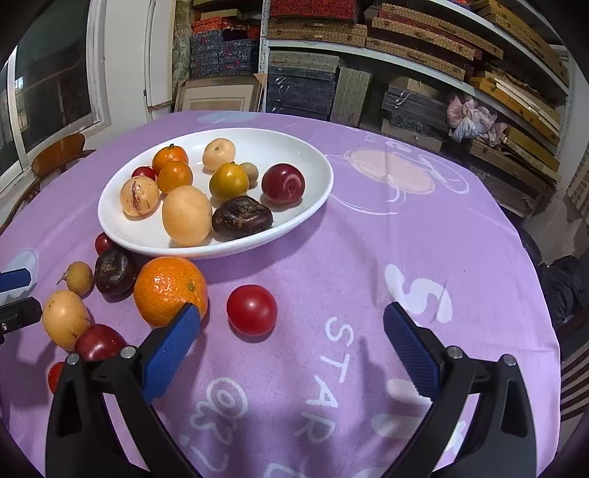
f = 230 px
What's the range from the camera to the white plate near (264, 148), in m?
Looks like 0.298 metres.
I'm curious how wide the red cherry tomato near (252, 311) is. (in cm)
3.0 centimetres, roughly.
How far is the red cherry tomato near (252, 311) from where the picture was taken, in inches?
About 4.9 inches from the camera.
